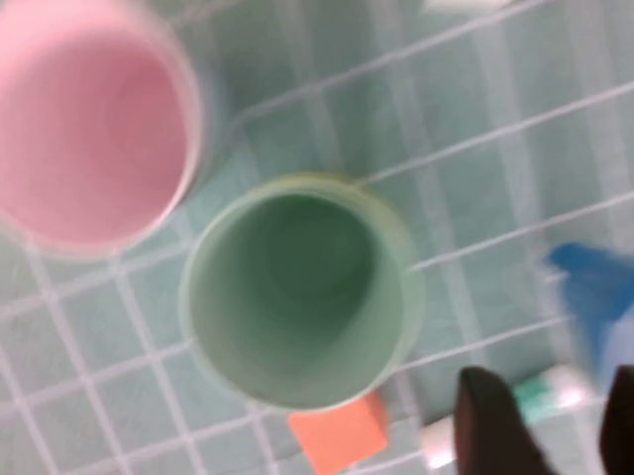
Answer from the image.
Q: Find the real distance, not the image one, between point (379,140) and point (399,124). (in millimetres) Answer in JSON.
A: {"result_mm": 12}
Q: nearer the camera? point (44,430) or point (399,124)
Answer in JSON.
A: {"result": "point (399,124)"}
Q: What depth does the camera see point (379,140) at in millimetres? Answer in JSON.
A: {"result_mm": 297}
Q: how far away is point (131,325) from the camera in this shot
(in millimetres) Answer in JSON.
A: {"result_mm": 328}
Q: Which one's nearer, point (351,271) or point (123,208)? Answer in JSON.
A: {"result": "point (123,208)"}
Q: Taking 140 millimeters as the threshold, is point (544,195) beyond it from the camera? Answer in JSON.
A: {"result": true}
